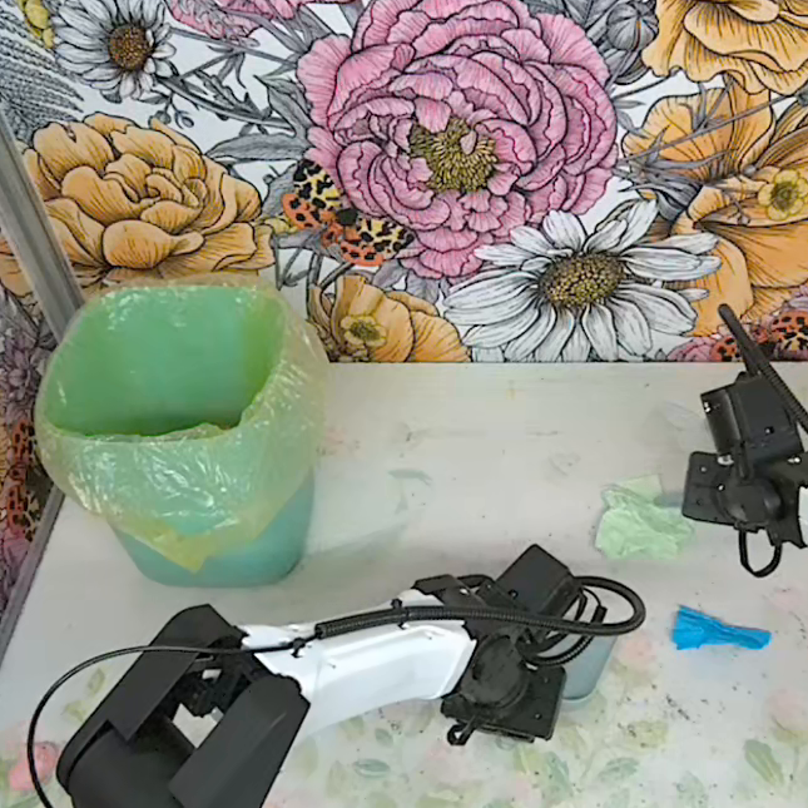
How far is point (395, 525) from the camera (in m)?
1.071
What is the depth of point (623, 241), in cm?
112.2
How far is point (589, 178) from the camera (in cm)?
105.5
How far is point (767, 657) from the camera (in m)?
0.984
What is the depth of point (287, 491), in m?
0.899
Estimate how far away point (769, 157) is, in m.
1.042
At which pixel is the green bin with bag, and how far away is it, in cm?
(172, 411), 106.0 cm
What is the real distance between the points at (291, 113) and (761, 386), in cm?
56.8
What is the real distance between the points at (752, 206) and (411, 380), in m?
0.474
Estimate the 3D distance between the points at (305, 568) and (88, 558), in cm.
23.3
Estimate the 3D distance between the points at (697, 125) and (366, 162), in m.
0.357
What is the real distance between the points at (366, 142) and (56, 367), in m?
0.393
